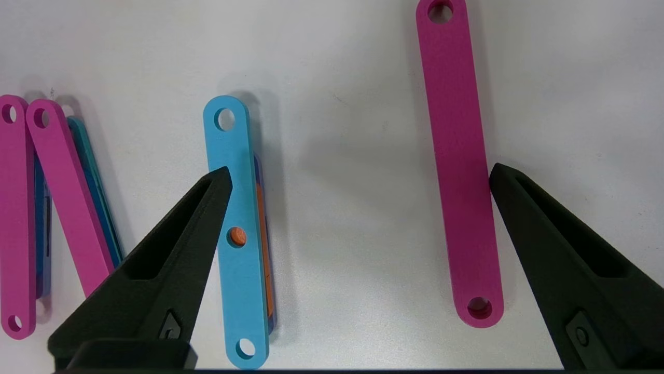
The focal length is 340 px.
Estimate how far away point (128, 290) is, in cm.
7.4
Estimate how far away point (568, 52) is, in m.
0.12
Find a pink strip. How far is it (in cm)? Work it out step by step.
Location: (459, 172)
Edges: (436, 166), (485, 159)
Size in pixels = √((485 − 436)² + (166 − 159)²) = 49 px
Actual size ≈ 1.8 cm
Depth = focal length × actual size / size in pixels = 340 × 1.8 / 49 = 12.5 cm
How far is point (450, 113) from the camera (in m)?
0.12
